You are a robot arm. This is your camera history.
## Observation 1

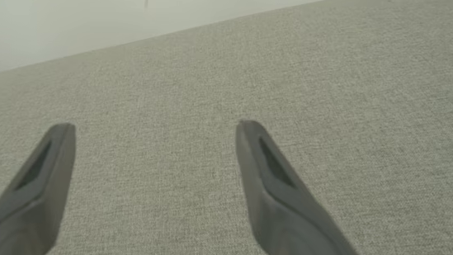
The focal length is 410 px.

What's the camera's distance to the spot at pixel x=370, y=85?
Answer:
11.1 inches.
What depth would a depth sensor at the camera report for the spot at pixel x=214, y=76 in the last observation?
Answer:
12.9 inches.
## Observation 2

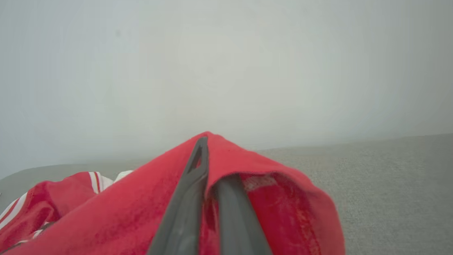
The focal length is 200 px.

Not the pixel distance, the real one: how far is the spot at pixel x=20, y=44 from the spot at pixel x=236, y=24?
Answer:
22.7 inches.
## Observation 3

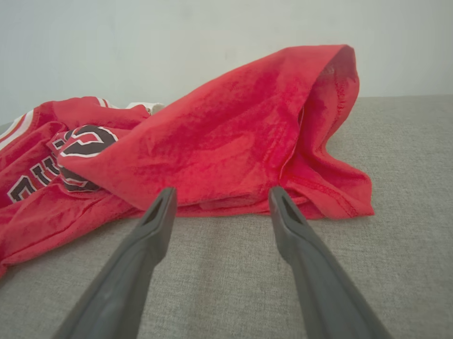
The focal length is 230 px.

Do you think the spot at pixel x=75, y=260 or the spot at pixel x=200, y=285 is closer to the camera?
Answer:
The spot at pixel x=200, y=285.
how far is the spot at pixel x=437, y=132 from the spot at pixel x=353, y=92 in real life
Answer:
4.6 inches.
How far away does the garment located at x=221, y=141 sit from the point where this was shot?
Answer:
6.7 inches.
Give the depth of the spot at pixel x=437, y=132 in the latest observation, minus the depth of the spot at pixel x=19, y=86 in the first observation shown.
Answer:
-7.4 inches.
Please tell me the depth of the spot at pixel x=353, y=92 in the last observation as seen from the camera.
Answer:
6.6 inches.
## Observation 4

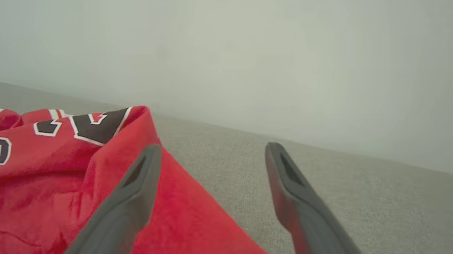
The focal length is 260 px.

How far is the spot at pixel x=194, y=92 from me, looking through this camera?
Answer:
21.6 inches.
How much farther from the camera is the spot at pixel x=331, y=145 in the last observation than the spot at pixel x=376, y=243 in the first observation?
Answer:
13.0 inches.
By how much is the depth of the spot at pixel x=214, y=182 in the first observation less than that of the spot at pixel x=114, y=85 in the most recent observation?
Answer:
14.0 inches.
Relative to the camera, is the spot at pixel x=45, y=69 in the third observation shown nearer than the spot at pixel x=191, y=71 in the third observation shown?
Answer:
Nope.
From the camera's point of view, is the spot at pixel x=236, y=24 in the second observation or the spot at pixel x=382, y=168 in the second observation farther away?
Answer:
The spot at pixel x=236, y=24 in the second observation.
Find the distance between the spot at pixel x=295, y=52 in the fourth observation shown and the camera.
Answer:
18.5 inches.
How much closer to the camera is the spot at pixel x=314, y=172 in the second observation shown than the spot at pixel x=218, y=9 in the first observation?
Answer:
13.4 inches.
